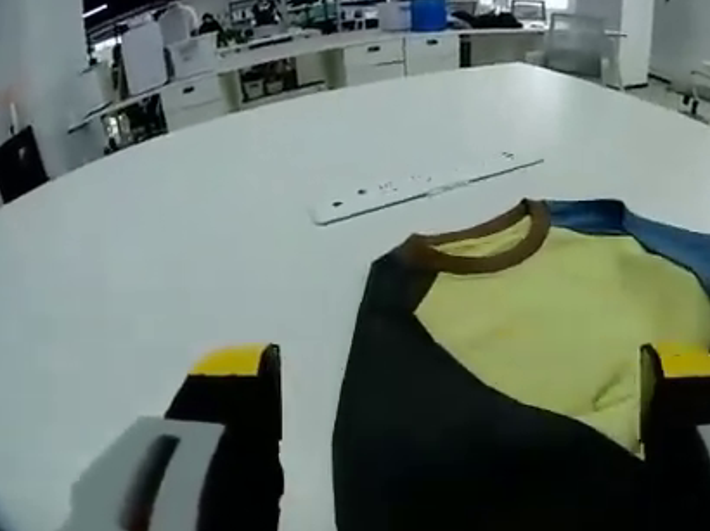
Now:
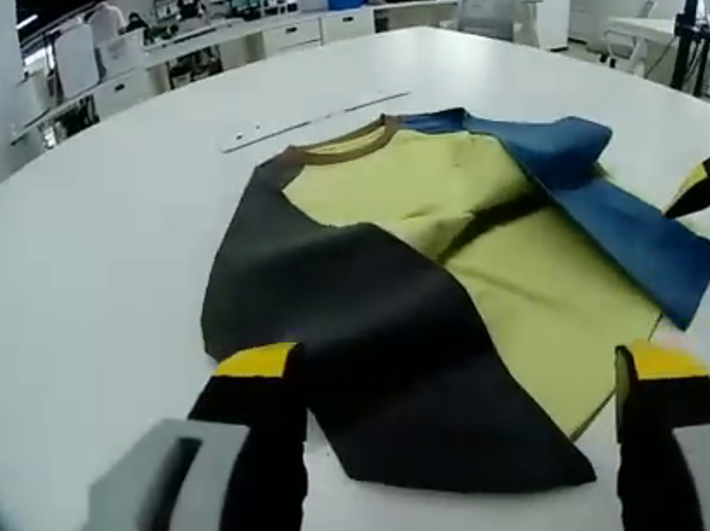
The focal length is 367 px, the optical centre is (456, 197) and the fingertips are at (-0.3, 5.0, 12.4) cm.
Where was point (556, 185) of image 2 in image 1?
out of view
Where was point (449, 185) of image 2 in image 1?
[625, 323]
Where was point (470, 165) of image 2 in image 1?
[645, 292]
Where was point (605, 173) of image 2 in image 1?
out of view
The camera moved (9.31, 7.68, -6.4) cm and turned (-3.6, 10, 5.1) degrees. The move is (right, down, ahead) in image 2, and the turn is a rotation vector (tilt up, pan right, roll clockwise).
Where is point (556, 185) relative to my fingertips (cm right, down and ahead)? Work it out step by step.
In image 1: out of view, so can't triangulate
Estimated depth ~ 28.1 cm
Right of the camera ~ 7.9 cm
Down from the camera ~ -0.9 cm
Offset = (right, down, depth) - fingertips = (7.9, -0.9, 28.1) - (-0.3, 5.0, 12.4) = (8.2, -5.9, 15.7) cm
If I closed now, would that point be between the fingertips? no
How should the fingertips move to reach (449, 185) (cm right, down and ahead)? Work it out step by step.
In image 1: (625, 323)
Lens distortion: too large to triangulate
Estimated depth ~ 31.1 cm
Right of the camera = (x - centre x) * depth / focal length = (449 - 456) * 31.1 / 367 = -0.6 cm
Down from the camera = (y - centre y) * depth / focal length = (185 - 197) * 31.1 / 367 = -1.0 cm
Offset = (right, down, depth) - fingertips = (-0.6, -1.0, 31.1) - (-0.3, 5.0, 12.4) = (-0.3, -6.0, 18.7) cm
If I closed now, would that point be between the fingertips? no
